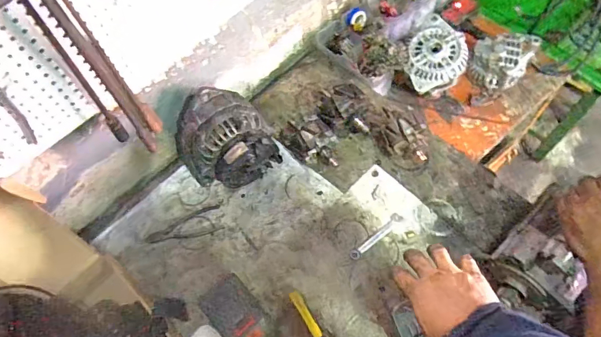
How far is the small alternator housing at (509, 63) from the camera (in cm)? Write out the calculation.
Edges: (472, 49), (539, 49)
True size parallel to the image plane ≈ 16.1 cm
Apparent size = 539 − 472 = 67 px
Focal length ≈ 410 px
Distance = focal length × true size / apparent size = 410 × 16.1 / 67 = 98.5 cm
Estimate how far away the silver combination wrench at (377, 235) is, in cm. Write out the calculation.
Edges: (351, 258), (400, 215)
True size parallel to the image plane ≈ 12.3 cm
Apparent size = √((400 − 351)² + (258 − 215)²) = 65 px
Distance = focal length × true size / apparent size = 410 × 12.3 / 65 = 77.6 cm
